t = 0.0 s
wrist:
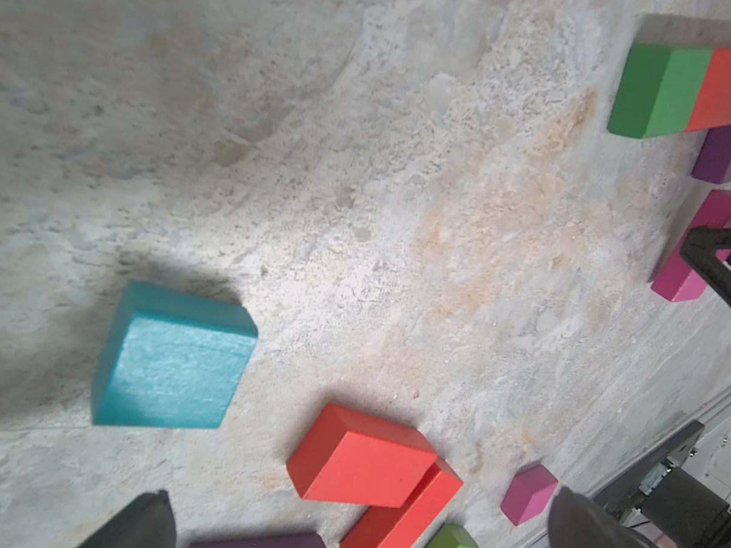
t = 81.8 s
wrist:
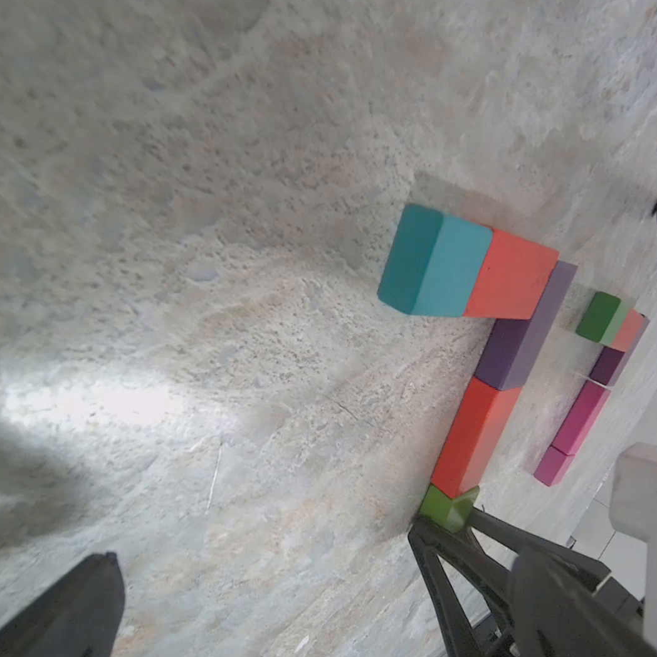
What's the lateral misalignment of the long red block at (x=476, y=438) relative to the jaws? 7.7 cm to the right
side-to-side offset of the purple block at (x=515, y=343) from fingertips 8.9 cm to the right
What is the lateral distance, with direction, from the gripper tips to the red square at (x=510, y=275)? 7.1 cm to the right
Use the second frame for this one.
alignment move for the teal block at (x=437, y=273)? 3.6 cm to the right and 4.6 cm up
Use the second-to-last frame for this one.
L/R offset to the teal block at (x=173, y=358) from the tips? 4.4 cm to the left
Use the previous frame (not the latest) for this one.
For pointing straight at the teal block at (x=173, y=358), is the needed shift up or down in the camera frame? up
